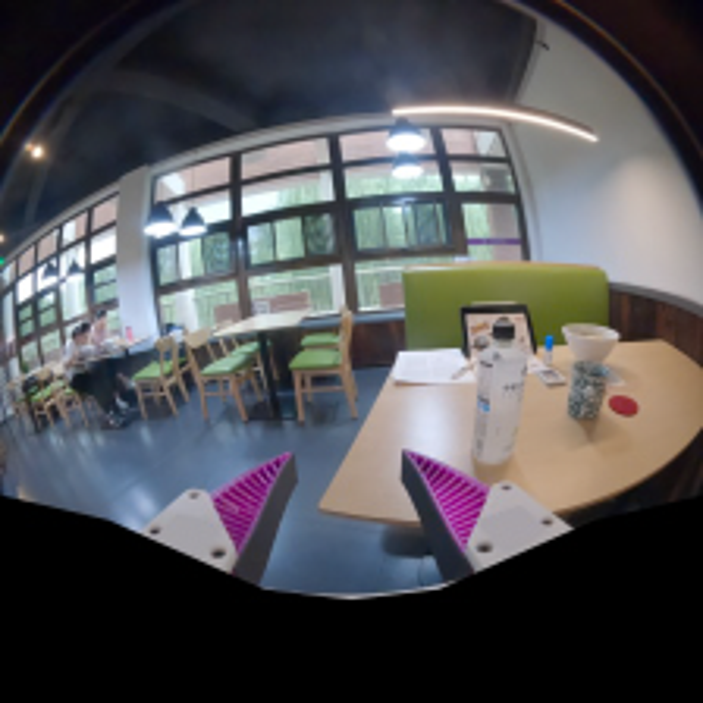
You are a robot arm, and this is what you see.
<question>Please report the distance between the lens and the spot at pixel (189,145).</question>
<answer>About 2.09 m</answer>
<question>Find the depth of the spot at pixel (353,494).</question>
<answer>About 0.32 m</answer>
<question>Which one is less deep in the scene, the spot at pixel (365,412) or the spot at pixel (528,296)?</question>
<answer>The spot at pixel (528,296)</answer>
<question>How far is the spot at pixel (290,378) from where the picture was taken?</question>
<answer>About 2.99 m</answer>
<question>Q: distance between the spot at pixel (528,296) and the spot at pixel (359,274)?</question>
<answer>About 2.25 m</answer>
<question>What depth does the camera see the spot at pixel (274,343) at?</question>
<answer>About 3.05 m</answer>
